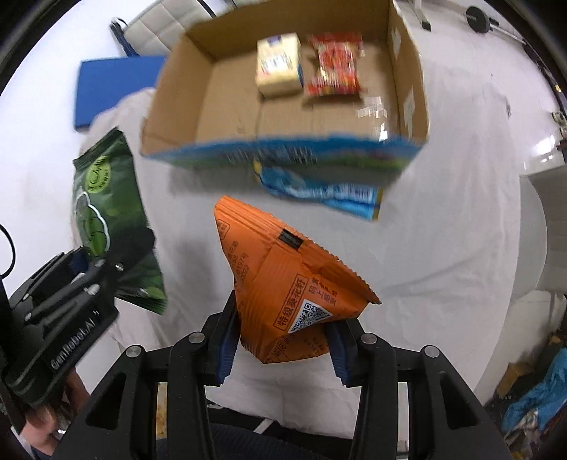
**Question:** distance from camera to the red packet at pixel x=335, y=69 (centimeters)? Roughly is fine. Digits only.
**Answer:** 23

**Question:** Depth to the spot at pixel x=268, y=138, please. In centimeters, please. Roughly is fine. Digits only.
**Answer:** 19

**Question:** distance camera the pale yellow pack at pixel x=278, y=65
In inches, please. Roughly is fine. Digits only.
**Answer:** 10

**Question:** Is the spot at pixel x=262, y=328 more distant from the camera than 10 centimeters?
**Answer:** No.

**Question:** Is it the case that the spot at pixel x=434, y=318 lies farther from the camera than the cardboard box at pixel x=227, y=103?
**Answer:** No.

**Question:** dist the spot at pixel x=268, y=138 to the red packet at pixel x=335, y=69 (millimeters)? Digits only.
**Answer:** 167

